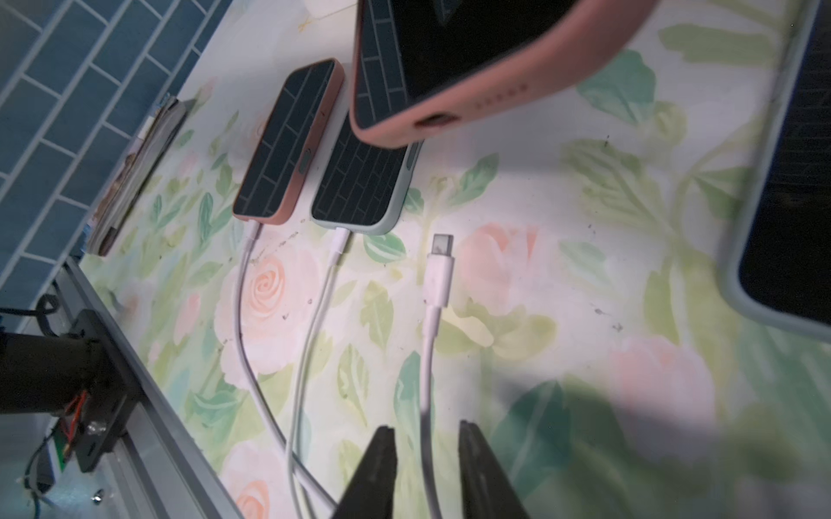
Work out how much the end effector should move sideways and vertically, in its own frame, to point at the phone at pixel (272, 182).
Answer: left by 12.5 centimetres; up by 3.9 centimetres
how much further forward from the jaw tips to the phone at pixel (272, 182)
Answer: approximately 18.5 centimetres
